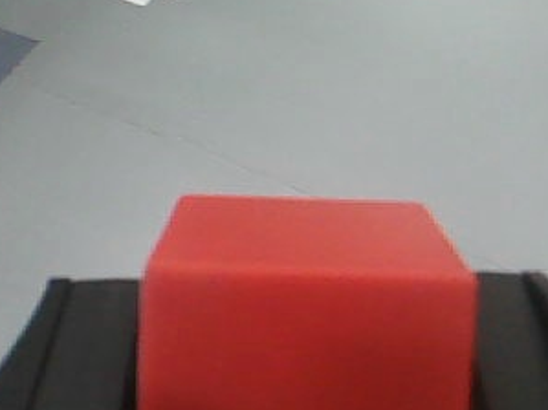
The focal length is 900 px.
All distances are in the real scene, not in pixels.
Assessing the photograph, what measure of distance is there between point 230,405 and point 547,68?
1.326 meters

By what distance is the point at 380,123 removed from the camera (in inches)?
52.49

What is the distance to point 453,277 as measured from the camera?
0.101 metres

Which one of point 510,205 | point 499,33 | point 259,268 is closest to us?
point 259,268

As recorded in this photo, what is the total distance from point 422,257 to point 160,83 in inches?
54.99

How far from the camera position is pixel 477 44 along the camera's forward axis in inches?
54.90

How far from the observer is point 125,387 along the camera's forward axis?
0.104 m

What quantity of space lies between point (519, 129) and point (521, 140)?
0.072ft

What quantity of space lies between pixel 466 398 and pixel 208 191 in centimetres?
121.8

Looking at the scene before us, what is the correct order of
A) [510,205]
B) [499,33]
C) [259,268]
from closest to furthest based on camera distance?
[259,268]
[510,205]
[499,33]

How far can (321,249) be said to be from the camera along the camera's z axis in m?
0.103

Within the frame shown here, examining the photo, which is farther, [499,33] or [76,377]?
[499,33]

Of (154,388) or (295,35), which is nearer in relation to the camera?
(154,388)

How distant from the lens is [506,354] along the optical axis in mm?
109

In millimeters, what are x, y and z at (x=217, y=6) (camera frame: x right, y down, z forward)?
(-102, -347, 1562)

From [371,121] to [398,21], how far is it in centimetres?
22.3

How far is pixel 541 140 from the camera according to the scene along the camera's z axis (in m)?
1.263

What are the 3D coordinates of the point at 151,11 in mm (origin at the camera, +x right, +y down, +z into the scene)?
(-220, -342, 1583)

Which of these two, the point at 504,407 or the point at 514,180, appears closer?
the point at 504,407

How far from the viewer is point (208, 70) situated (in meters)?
1.468

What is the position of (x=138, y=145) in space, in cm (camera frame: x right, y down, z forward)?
(-21.0, -9.1, 139.5)

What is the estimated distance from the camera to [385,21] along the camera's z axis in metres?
1.465

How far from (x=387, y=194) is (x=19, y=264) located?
52.3 cm
